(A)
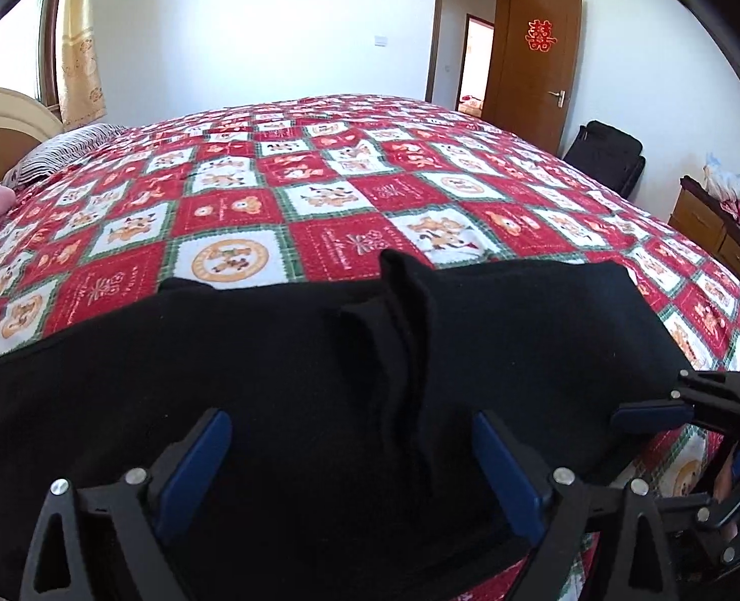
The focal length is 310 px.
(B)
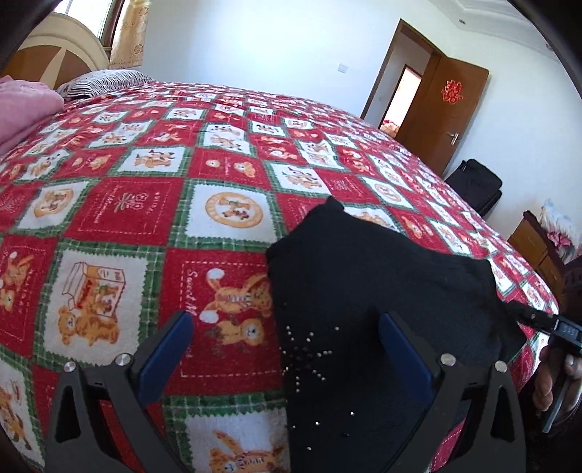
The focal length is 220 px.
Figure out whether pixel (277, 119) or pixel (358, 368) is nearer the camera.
pixel (358, 368)

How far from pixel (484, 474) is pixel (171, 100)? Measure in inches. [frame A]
around 98.2 in

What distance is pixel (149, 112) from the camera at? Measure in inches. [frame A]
around 57.6 in

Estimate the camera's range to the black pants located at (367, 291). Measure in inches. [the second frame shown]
around 4.4 in

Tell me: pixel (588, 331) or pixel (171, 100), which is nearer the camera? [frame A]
pixel (588, 331)

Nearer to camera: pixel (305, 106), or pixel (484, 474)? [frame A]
pixel (484, 474)

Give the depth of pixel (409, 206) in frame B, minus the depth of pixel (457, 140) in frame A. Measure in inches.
-9.2 in

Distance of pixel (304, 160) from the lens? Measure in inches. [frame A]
around 15.5 in

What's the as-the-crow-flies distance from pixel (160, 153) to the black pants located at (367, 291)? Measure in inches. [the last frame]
around 10.8 in

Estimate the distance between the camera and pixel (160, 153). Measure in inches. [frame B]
around 9.2 in

